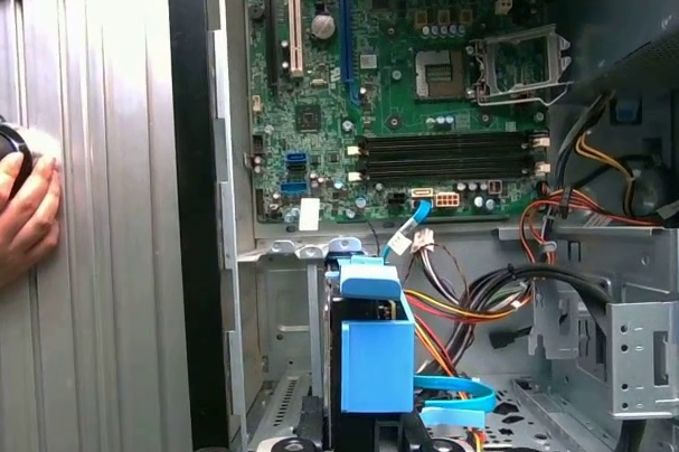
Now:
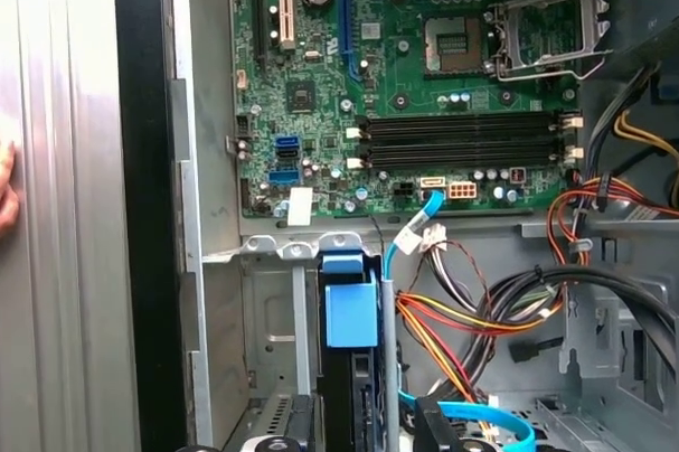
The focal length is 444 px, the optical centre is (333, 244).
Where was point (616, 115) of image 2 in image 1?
[578, 136]
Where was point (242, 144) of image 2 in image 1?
[257, 160]
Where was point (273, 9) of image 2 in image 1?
[284, 43]
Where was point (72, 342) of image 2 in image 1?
[105, 332]
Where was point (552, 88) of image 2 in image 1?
[524, 112]
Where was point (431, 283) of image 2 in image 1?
[420, 279]
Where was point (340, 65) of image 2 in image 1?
[342, 91]
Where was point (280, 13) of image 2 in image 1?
[290, 47]
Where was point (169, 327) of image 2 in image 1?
[212, 311]
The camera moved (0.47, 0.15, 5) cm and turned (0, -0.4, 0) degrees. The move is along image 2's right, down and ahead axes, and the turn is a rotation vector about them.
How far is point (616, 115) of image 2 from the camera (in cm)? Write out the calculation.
Match in image 1: (578, 136)
Lens distortion: small
Corrected for the turn = (578, 136) rotated by (0, 0.4, 0) degrees = (582, 136)
Disparity in x = 582 - 616 = -34 px
Pixels from centre = 582 - 333 = 249 px
Depth = (focal length * move right - pixels from centre * move ahead) / disparity = (444 * 0.47 - 249 * 5) / (-34) = (208.68 - 1245) / (-34) = -1036.32 / (-34) = 30.5 cm
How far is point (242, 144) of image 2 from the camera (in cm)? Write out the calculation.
Match in image 1: (257, 160)
Lens distortion: small
Corrected for the turn = (257, 160) rotated by (0, 0.4, 0) degrees = (260, 160)
Disparity in x = 260 - 242 = 18 px
Pixels from centre = 260 - 333 = -73 px
Depth = (focal length * move right - pixels from centre * move ahead) / disparity = (444 * 0.47 - (-73) * 5) / 18 = (208.68 - (-365)) / 18 = 573.68 / 18 = 31.9 cm
